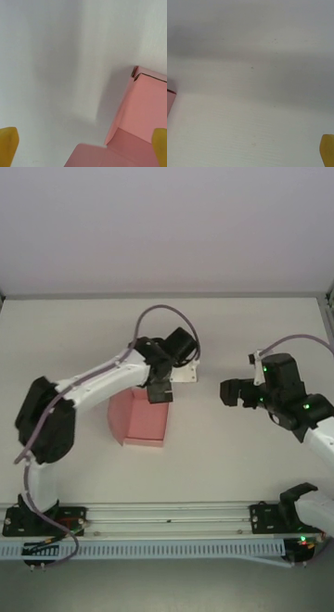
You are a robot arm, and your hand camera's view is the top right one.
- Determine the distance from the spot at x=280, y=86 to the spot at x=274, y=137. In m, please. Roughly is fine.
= 0.08
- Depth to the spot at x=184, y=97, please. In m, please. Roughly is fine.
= 0.29
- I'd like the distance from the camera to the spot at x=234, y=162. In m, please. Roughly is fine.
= 0.25
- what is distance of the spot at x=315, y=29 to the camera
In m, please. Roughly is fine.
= 0.29
